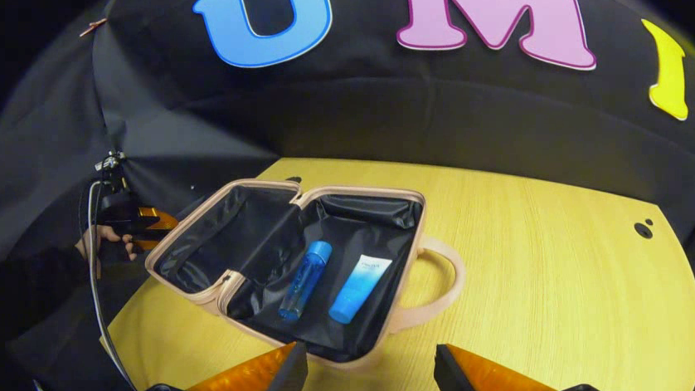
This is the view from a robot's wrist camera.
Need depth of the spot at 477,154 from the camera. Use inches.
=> 21.1 in
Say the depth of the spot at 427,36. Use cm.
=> 37.0 cm
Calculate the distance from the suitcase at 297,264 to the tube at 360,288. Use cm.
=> 13.2 cm
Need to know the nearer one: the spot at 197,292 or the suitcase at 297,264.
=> The spot at 197,292
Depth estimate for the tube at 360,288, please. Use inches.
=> 13.8 in
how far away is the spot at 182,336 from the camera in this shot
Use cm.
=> 33.2 cm
